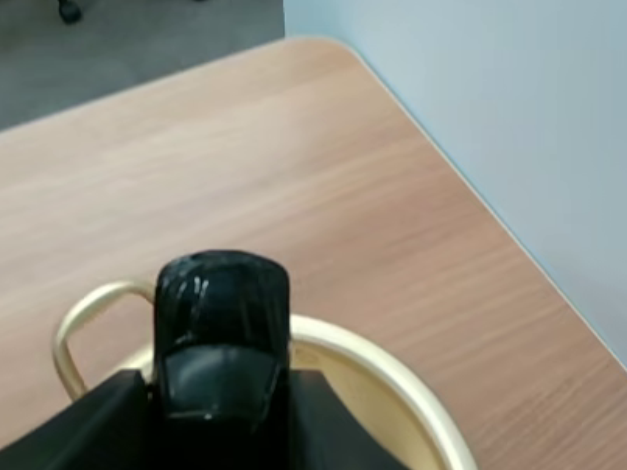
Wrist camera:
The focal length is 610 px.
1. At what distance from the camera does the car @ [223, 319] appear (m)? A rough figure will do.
0.11 meters.
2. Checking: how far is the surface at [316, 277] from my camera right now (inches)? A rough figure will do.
14 inches.
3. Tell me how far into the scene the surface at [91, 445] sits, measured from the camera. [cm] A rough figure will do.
9 centimeters.
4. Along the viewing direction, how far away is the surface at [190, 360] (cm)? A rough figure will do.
11 centimeters.
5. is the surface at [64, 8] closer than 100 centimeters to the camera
No.
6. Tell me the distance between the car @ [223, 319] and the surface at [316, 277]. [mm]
236 millimeters.
